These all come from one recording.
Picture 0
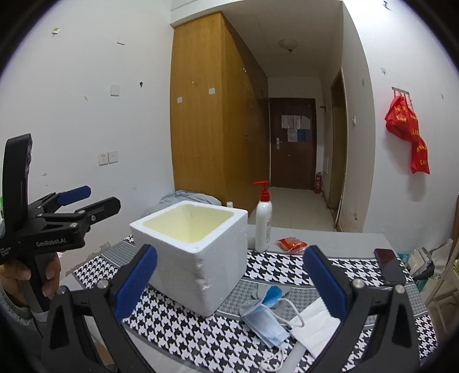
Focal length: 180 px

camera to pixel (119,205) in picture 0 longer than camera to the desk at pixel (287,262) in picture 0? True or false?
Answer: False.
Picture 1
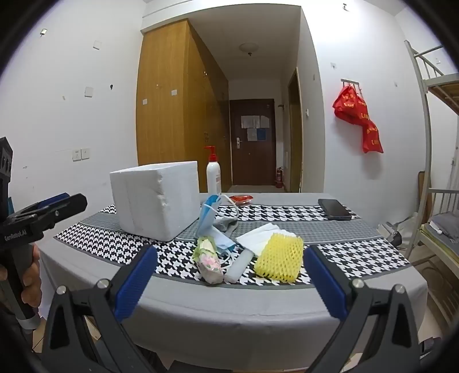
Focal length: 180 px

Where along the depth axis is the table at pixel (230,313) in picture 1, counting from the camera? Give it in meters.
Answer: 0.19
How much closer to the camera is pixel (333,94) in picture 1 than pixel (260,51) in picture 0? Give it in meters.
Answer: 0.95
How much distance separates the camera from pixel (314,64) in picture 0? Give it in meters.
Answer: 2.27
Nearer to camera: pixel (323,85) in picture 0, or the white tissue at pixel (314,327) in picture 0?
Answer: white tissue at pixel (314,327) in picture 0
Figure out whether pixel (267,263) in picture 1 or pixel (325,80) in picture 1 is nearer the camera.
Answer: pixel (267,263) in picture 1
